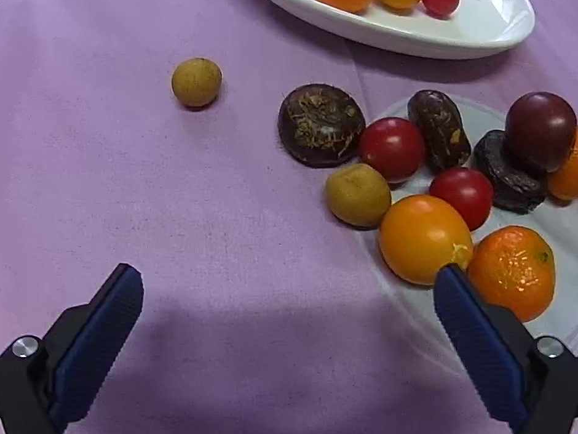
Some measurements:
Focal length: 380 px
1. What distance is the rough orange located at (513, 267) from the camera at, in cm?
13 centimetres.
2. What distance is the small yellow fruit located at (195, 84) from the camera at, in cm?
18 centimetres.
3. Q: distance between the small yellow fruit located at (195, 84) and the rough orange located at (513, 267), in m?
0.17 metres.
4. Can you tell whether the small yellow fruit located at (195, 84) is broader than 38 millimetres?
No.
